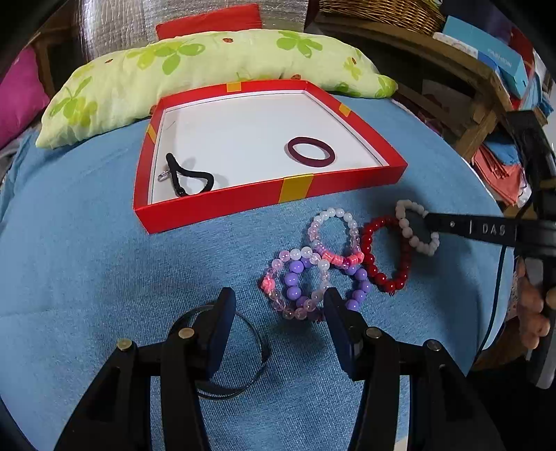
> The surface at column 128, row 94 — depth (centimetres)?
22.0
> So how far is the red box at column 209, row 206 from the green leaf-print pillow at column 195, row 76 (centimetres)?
27.2
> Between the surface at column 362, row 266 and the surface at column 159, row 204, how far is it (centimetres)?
15.4
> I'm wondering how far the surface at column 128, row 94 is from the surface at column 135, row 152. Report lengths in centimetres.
13.3
